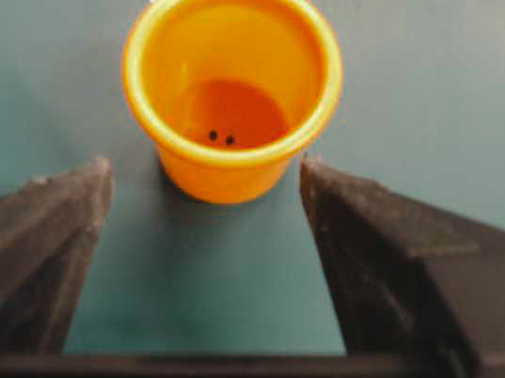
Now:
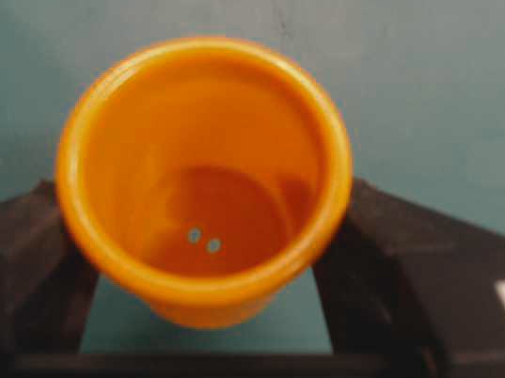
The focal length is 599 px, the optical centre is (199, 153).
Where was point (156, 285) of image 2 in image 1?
moved
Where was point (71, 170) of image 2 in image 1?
moved
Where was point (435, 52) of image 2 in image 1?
[490, 171]
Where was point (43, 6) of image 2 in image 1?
[58, 82]
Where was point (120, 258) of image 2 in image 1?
moved
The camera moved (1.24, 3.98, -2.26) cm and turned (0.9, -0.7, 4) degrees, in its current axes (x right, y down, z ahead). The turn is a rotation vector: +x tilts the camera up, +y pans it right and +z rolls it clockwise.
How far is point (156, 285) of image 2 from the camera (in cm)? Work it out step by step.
Match in image 1: it moved, so can't triangulate
Depth ≈ 10.0 cm
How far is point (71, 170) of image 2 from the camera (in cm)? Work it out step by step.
Match in image 1: it moved, so can't triangulate
Depth ≈ 11.2 cm
